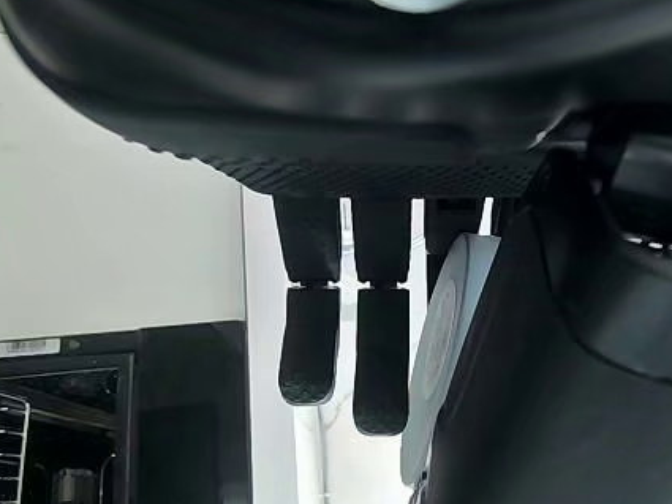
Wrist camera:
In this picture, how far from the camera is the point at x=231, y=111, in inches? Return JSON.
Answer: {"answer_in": 2.2}
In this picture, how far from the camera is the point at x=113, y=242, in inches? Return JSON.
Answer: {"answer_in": 22.8}
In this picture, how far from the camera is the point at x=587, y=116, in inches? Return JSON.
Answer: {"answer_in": 2.0}
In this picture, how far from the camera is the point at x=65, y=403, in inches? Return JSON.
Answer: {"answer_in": 20.6}
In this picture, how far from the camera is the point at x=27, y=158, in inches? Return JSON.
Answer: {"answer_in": 24.4}
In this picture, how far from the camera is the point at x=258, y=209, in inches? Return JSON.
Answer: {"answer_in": 22.2}
